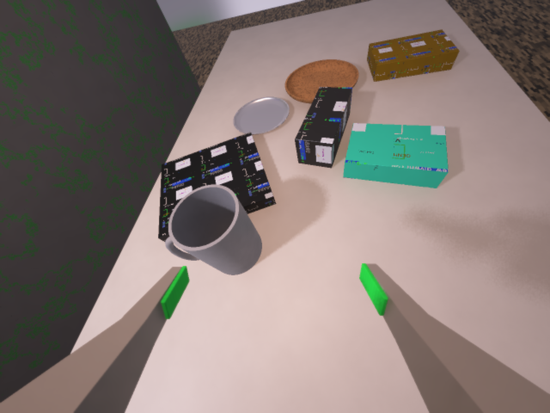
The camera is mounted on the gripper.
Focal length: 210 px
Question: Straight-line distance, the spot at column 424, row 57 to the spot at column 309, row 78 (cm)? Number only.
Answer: 26.9

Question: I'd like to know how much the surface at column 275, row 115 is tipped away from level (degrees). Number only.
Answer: 0

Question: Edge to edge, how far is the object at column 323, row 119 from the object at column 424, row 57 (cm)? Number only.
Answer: 13.7

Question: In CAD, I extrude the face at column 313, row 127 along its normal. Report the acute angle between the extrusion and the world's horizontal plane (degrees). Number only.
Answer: 90

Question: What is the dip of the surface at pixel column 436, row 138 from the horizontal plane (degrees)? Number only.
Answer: 0

